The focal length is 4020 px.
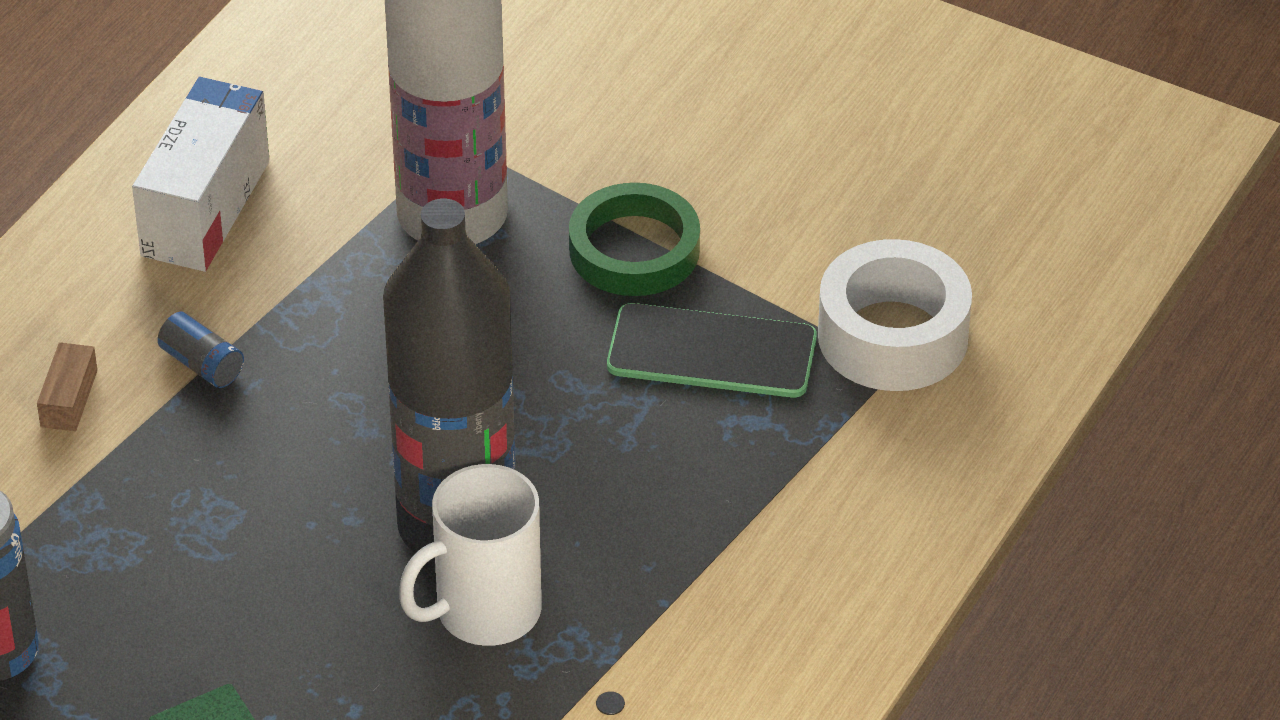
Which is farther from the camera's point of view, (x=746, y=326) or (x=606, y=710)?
(x=746, y=326)

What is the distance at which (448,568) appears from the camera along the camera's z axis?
111.06 inches

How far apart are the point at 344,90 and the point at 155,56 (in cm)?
123.9

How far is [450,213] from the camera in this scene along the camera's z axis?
2725 millimetres

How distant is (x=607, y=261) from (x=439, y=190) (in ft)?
0.462

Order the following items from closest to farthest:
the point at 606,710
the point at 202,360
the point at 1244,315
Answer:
1. the point at 606,710
2. the point at 202,360
3. the point at 1244,315

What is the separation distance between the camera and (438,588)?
2.858 meters

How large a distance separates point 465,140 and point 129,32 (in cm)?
151.1

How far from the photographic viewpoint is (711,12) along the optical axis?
3.343m

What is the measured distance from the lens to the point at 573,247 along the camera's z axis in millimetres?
3116

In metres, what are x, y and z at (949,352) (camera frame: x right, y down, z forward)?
(0.233, -0.006, 3.032)

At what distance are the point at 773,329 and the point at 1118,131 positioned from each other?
1.207 ft

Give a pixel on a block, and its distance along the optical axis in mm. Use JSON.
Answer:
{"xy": [67, 386], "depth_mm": 3006}

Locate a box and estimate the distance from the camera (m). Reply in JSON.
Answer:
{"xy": [201, 173], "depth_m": 3.094}

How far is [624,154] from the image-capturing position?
3.222 m

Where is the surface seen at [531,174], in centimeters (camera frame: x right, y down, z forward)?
(-8.7, -14.8, 320.6)

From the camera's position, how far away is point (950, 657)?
387.0 centimetres

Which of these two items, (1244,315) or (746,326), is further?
(1244,315)

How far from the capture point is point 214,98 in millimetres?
3154
